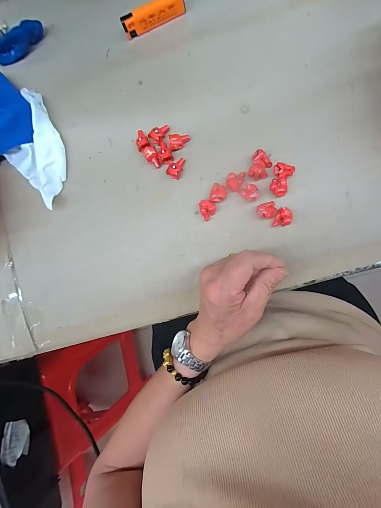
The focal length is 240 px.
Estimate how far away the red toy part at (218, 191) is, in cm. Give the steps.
Edge pixels: (217, 182), (217, 203)
Actual size ≈ 2.4 cm
Size in the image = 203 - 182 = 21 px
Depth = focal length · actual size / size in the image = 240 · 2.4 / 21 = 27.4 cm
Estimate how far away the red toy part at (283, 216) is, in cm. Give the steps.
Edge pixels: (273, 217), (292, 217)
Actual size ≈ 2.2 cm
Size in the image = 292 - 273 = 19 px
Depth = focal length · actual size / size in the image = 240 · 2.2 / 19 = 27.8 cm
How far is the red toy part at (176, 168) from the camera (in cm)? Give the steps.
Edge pixels: (180, 157), (173, 179)
Actual size ≈ 2.7 cm
Size in the image = √((180 - 173)² + (179 - 157)²) = 23 px
Depth = focal length · actual size / size in the image = 240 · 2.7 / 23 = 28.2 cm
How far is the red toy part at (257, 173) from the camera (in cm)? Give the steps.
Edge pixels: (247, 173), (267, 173)
Actual size ≈ 2.3 cm
Size in the image = 267 - 247 = 20 px
Depth = focal length · actual size / size in the image = 240 · 2.3 / 20 = 27.6 cm
